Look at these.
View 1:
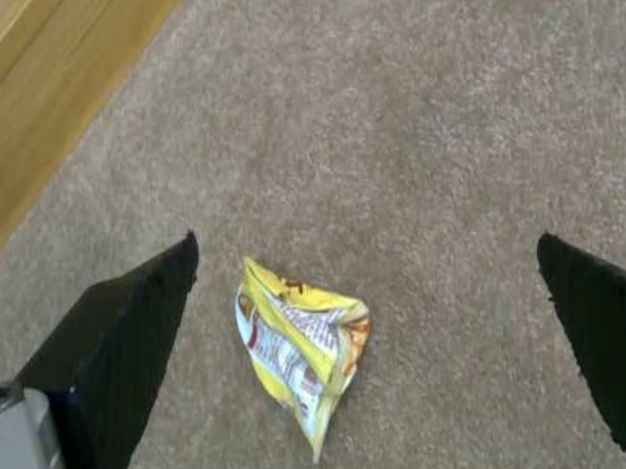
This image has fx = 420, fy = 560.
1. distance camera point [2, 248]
0.442 meters
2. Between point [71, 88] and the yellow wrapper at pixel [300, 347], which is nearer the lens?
the yellow wrapper at pixel [300, 347]
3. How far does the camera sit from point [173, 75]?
0.427 meters
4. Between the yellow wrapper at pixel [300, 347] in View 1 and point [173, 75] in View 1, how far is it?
0.274 meters
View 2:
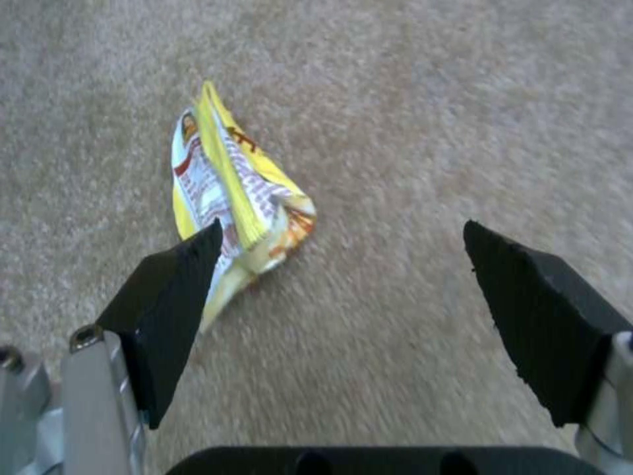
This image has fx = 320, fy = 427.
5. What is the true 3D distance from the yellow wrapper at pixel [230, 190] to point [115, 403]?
0.115 meters
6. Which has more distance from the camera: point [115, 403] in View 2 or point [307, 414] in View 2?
point [307, 414] in View 2
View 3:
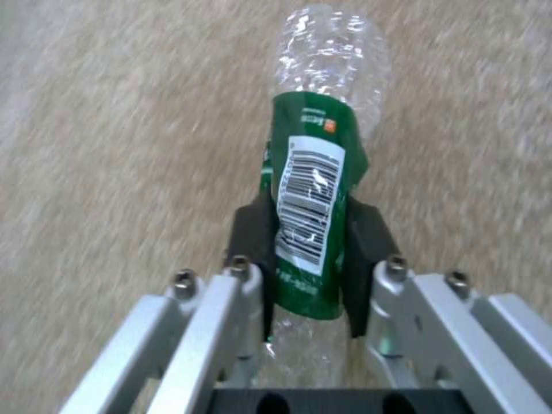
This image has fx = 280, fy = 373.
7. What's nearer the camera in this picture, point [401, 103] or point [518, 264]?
point [518, 264]
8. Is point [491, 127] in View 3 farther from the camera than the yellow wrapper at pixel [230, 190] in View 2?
nope
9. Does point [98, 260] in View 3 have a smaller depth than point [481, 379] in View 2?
nope
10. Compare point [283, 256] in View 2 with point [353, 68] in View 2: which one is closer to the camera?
point [283, 256] in View 2
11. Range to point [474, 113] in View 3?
0.133 meters
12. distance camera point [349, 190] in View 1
0.301 meters
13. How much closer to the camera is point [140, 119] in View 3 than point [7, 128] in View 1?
0.159 meters
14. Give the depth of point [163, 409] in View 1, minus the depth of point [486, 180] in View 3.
0.181 meters
